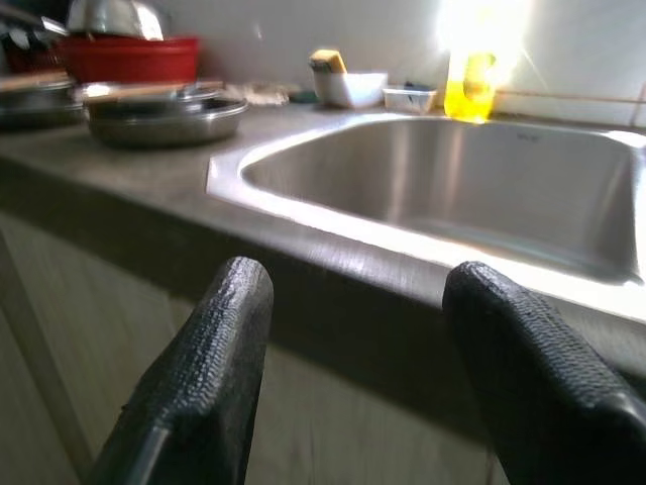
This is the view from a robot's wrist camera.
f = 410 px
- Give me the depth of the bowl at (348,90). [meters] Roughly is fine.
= 0.65
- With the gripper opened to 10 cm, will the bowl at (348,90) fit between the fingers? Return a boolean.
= true
